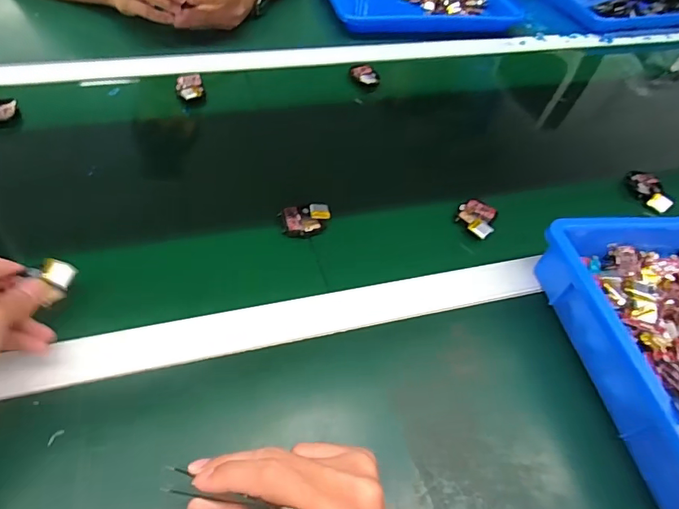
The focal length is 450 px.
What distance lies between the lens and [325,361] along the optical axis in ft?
1.296

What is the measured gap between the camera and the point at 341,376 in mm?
390

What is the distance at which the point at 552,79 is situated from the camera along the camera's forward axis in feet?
7.613

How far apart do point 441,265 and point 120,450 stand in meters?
0.357

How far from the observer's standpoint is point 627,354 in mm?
383

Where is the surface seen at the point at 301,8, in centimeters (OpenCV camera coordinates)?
(-7.6, -43.1, 80.5)

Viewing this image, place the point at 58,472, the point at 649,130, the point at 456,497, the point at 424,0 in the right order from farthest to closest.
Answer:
the point at 649,130
the point at 424,0
the point at 456,497
the point at 58,472

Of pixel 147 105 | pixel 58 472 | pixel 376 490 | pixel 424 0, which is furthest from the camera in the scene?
pixel 424 0

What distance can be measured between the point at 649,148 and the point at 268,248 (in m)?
1.780

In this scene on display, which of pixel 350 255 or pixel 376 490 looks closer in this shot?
pixel 376 490

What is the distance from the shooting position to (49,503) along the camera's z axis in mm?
281

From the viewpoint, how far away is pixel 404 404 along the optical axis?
38.2 cm

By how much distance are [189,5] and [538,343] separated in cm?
61.5

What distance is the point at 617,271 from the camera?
0.486 metres

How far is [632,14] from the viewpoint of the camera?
93.9 centimetres

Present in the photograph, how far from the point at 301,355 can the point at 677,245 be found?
16.34 inches

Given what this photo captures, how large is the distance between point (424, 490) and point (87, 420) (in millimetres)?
259

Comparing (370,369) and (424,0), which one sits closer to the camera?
(370,369)

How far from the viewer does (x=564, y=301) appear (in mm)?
453

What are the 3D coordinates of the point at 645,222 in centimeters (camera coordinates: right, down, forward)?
(30.7, -3.1, 51.6)

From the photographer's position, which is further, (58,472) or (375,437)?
(375,437)

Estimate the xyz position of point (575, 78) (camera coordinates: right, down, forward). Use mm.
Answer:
(1050, -800, 2275)

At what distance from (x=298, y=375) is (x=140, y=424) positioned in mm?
132
